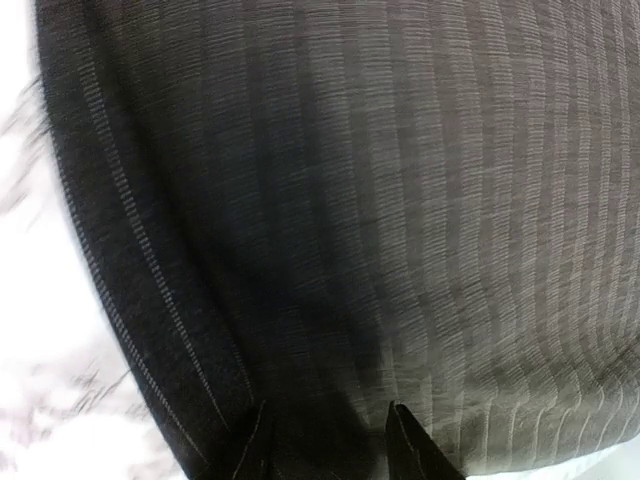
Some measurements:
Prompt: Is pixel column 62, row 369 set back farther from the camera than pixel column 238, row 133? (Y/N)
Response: Y

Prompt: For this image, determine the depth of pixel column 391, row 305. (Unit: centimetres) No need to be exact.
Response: 9 cm

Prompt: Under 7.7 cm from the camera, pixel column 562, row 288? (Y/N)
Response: N

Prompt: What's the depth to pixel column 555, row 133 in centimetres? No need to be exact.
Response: 8 cm

